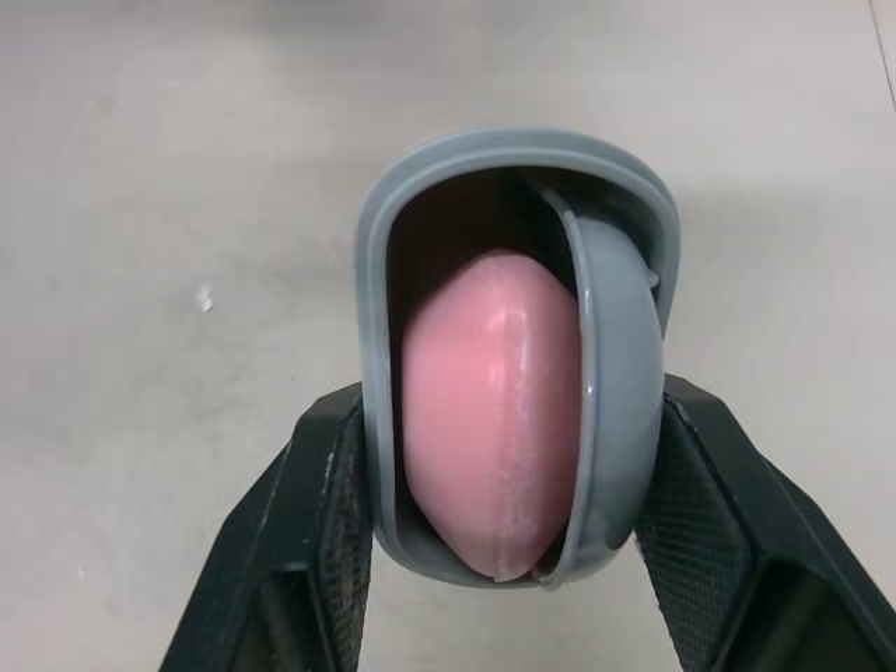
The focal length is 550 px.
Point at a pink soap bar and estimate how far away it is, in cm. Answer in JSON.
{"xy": [493, 343], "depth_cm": 6.3}
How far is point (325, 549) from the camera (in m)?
0.060
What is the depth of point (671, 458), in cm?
7.0
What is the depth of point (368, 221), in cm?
6.9
